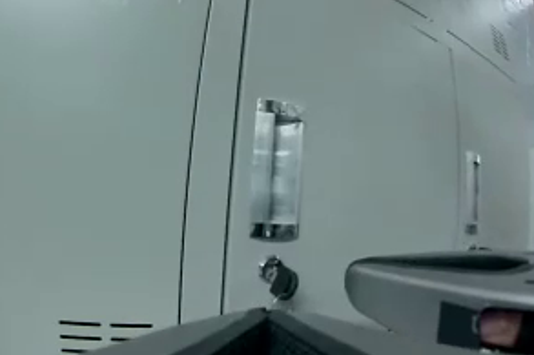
(1) longest dimension the shiny handle at column 276, row 166
I need it in centimeters.
Solution: 11.2
(2) How much is the width of the shiny handle at column 276, row 166, in centimeters?
Solution: 4.1
(3) So how far away from us is the little key at column 276, row 279 in this picture, in centimeters?
Solution: 19.8
